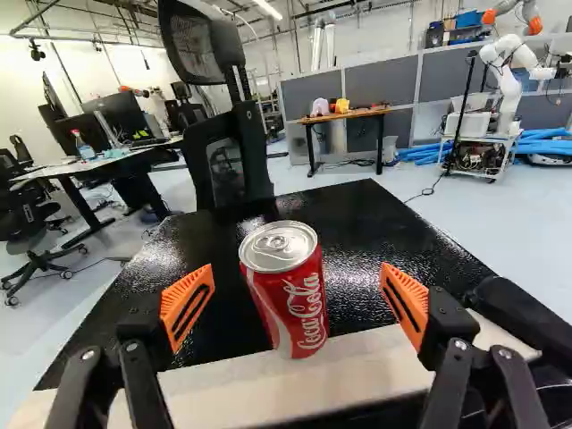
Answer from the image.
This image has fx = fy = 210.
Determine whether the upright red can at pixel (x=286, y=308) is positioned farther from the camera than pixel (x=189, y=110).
no
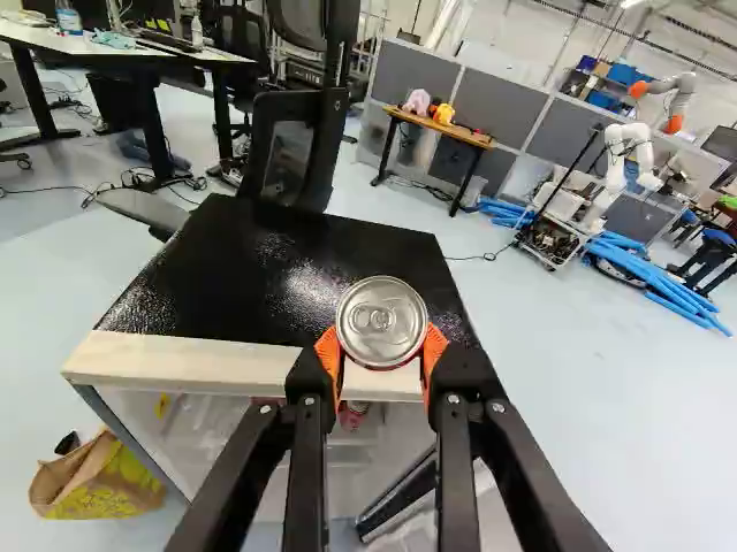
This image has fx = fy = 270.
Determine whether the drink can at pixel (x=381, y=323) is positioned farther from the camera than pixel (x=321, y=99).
no
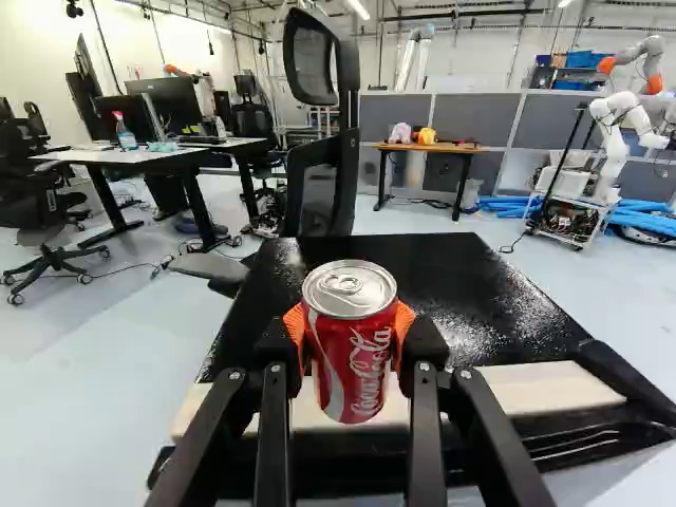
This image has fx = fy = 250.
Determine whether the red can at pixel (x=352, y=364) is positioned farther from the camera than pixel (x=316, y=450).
no
